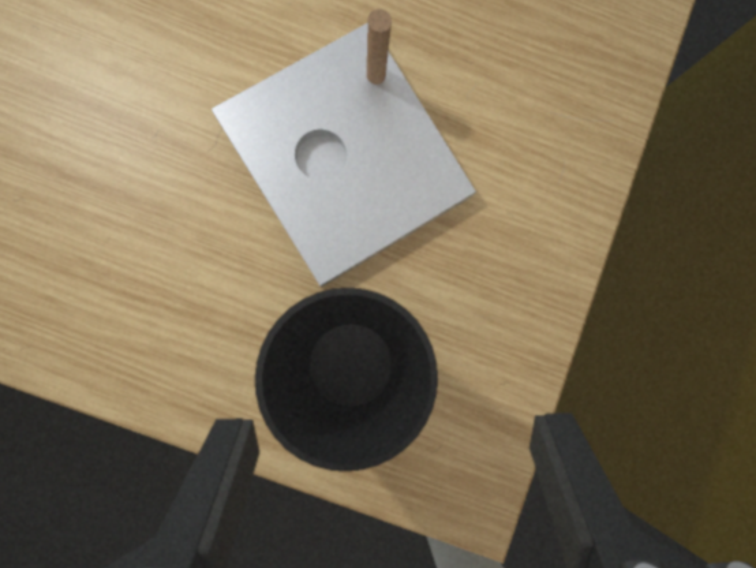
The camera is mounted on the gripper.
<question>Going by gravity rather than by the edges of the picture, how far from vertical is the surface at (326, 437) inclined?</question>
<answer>8°</answer>
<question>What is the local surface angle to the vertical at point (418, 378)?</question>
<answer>8°</answer>
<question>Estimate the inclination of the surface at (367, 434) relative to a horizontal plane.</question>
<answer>82°</answer>
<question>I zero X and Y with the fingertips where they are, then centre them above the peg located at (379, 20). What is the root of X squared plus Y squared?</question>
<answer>6.8 inches</answer>
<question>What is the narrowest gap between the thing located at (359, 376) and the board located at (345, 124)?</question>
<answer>0.8 inches</answer>
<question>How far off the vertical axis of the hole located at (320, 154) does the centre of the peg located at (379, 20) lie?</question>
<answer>2.2 inches</answer>
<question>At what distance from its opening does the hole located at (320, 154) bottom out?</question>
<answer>0.3 inches</answer>
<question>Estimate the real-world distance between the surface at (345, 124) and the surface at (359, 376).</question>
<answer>5.6 inches</answer>
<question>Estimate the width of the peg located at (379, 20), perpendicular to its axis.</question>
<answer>0.4 inches</answer>
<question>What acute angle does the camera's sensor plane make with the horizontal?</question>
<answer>6°</answer>
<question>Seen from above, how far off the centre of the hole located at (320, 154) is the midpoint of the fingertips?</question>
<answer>5.0 inches</answer>
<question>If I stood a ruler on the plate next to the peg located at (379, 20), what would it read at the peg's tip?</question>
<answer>2.0 inches</answer>
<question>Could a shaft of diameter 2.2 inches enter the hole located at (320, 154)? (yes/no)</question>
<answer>no</answer>
